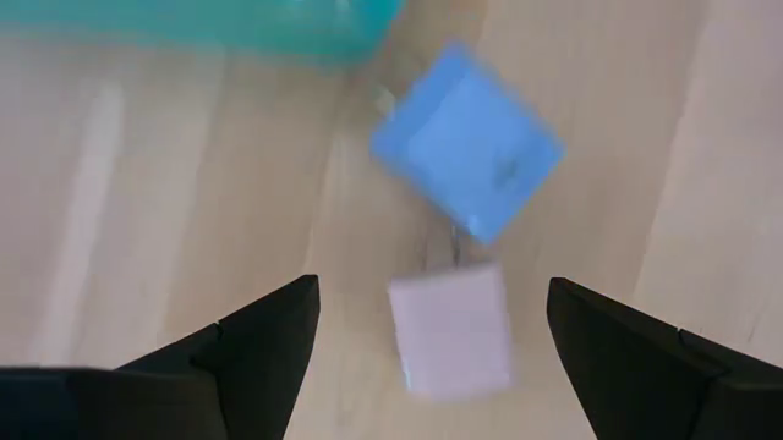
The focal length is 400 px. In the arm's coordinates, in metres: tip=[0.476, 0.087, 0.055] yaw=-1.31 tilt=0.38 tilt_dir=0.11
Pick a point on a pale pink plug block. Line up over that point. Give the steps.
Pale pink plug block: pixel (449, 312)
Where the gripper would land: (414, 275)
Gap right in the image: about 0.012 m
Gap up in the image: about -0.013 m
Image right, in the arm's axes = (cos(yaw), sin(yaw)) = (cos(-1.31), sin(-1.31)) = (0.258, -0.966)
Image up, in the arm's axes = (-sin(yaw), cos(yaw)) = (0.966, 0.258)
Move = gap right * image right + gap up * image up = 0.012 * (0.258, -0.966) + (-0.013) * (0.966, 0.258) = (-0.009, -0.015) m
Target = tip + move = (0.476, 0.087) + (-0.009, -0.015) = (0.467, 0.072) m
Distance to move = sqrt((-0.009)^2 + (-0.015)^2) = 0.017 m
Lined up before the move (within 0.02 m)? 0.017 < 0.02, so yes
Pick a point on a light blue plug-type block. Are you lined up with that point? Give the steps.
Light blue plug-type block: pixel (463, 139)
Where the gripper would land: (414, 275)
Gap right in the image: about 0.016 m
Gap up in the image: about 0.049 m
Image right, in the arm's axes = (cos(yaw), sin(yaw)) = (cos(-1.31), sin(-1.31)) = (0.258, -0.966)
Image up, in the arm's axes = (-sin(yaw), cos(yaw)) = (0.966, 0.258)
Move = gap right * image right + gap up * image up = 0.016 * (0.258, -0.966) + 0.049 * (0.966, 0.258) = (0.051, -0.003) m
Target = tip + move = (0.476, 0.087) + (0.051, -0.003) = (0.527, 0.084) m
Distance to move = sqrt(0.051^2 + (-0.003)^2) = 0.051 m
Lined up (within 0.02 m)? 0.051 >= 0.02, so no
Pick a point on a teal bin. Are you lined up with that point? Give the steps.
Teal bin: pixel (324, 31)
Where the gripper would land: (414, 275)
Gap right in the image: about -0.036 m
Gap up in the image: about 0.100 m
Image right, in the arm's axes = (cos(yaw), sin(yaw)) = (cos(-1.31), sin(-1.31)) = (0.258, -0.966)
Image up, in the arm's axes = (-sin(yaw), cos(yaw)) = (0.966, 0.258)
Move = gap right * image right + gap up * image up = -0.036 * (0.258, -0.966) + 0.100 * (0.966, 0.258) = (0.087, 0.061) m
Target = tip + move = (0.476, 0.087) + (0.087, 0.061) = (0.563, 0.148) m
Distance to move = sqrt(0.087^2 + 0.061^2) = 0.106 m
Lined up (within 0.02 m)? 0.106 >= 0.02, so no
